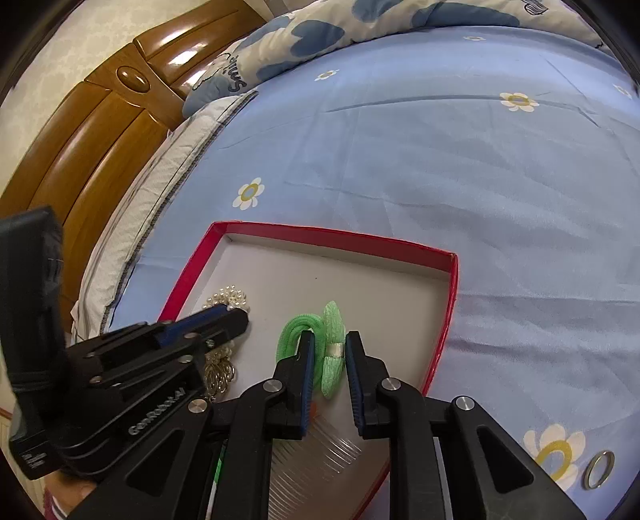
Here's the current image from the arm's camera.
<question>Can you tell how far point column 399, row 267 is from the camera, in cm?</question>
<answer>13.7 centimetres</answer>
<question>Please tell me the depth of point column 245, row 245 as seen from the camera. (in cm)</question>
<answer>21.6 centimetres</answer>
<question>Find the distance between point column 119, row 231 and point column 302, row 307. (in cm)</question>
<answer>46.3 centimetres</answer>
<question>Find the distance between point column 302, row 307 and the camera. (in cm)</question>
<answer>16.0 centimetres</answer>
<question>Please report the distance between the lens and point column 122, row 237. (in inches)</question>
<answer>14.2 inches</answer>
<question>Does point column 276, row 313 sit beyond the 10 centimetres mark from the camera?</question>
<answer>yes</answer>
